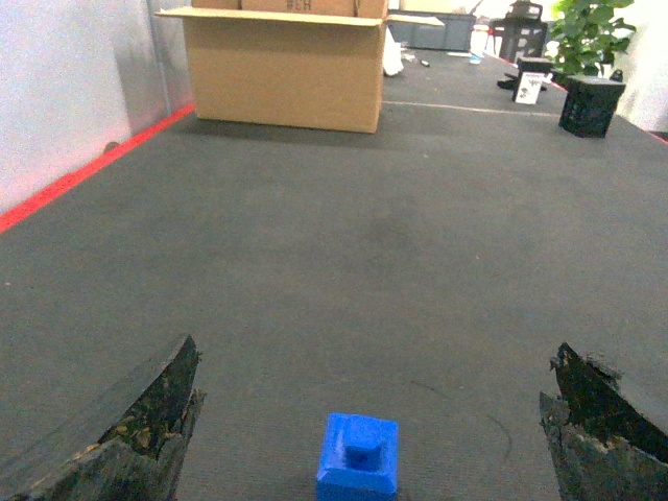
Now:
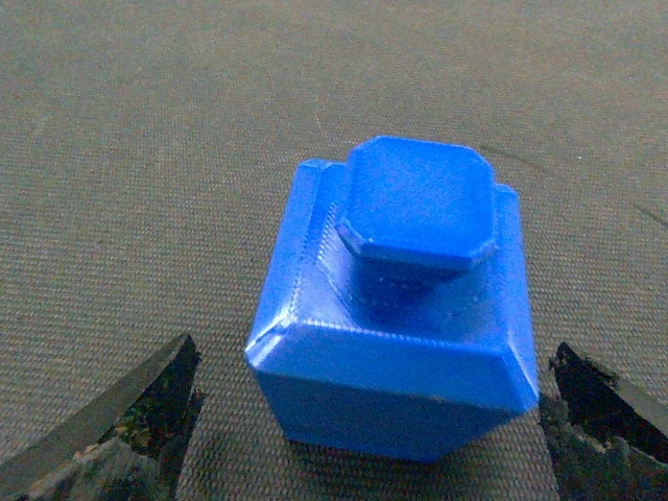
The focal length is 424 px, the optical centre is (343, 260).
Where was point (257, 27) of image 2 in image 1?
[295, 306]
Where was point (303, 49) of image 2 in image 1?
[320, 322]
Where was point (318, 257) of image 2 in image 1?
[336, 448]
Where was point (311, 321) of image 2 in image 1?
[334, 466]
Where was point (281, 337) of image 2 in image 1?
[326, 471]
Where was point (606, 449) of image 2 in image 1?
on the gripper
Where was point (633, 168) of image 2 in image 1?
[489, 392]
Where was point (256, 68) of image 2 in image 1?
[296, 335]
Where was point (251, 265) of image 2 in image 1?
[301, 449]
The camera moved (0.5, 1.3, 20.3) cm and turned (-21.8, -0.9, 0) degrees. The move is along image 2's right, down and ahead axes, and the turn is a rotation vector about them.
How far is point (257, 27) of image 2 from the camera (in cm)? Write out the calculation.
Match in image 1: (295, 306)
Lens distortion: small
Without the rotation = (295, 306) rotated by (21.8, 0.9, 0) degrees = (300, 142)
Shift in y = 142 - 27 = 115 px
Pixels from centre = 142 - 260 = -118 px
Depth = (focal length * move down - pixels from centre * move ahead) / shift = (424 * 1.3 - (-118) * 20.3) / 115 = (551.2 - (-2395.4)) / 115 = 2946.6 / 115 = 25.6 cm
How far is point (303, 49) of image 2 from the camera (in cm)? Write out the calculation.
Match in image 1: (320, 322)
Lens distortion: small
Without the rotation = (320, 322) rotated by (21.8, 0.9, 0) degrees = (326, 158)
Shift in y = 158 - 49 = 109 px
Pixels from centre = 158 - 260 = -102 px
Depth = (focal length * move down - pixels from centre * move ahead) / shift = (424 * 1.3 - (-102) * 20.3) / 109 = (551.2 - (-2070.6)) / 109 = 2621.8 / 109 = 24.1 cm
